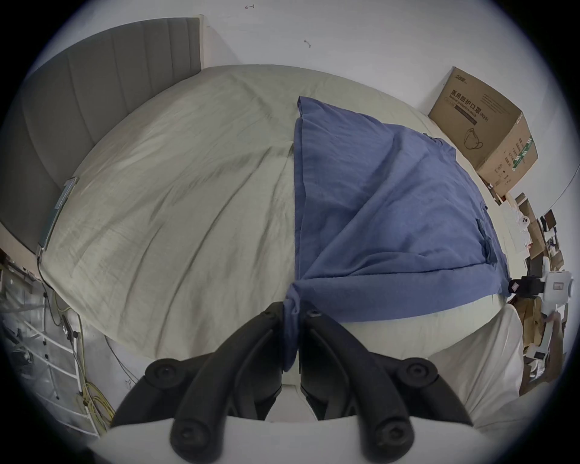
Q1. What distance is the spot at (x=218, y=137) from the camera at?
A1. 225 mm

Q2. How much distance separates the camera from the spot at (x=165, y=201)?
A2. 159 mm

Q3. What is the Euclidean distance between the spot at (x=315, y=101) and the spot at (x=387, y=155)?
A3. 190 mm

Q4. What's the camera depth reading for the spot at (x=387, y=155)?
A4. 261 mm

